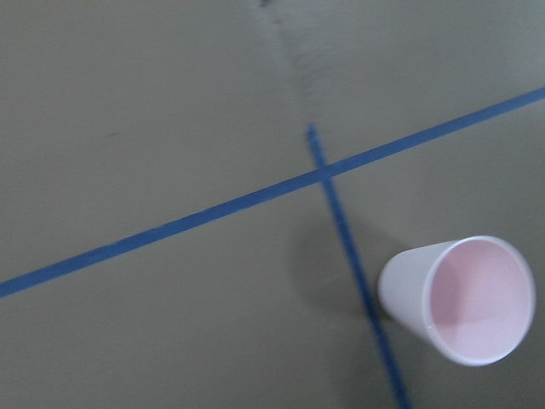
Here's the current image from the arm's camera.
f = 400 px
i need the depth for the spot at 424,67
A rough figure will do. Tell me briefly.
35 centimetres.
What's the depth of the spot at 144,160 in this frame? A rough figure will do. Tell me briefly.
The camera is 30 centimetres from the spot at 144,160.
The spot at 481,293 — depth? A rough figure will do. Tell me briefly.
The depth is 30 centimetres.
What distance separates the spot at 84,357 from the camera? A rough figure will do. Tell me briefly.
The camera is 28 centimetres from the spot at 84,357.
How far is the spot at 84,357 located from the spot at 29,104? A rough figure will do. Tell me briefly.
~18 centimetres
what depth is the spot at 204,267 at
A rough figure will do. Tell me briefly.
About 30 centimetres.
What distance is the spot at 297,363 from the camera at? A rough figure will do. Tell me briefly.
I'd say 30 centimetres.
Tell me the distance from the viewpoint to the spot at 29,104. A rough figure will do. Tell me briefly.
Around 29 centimetres.
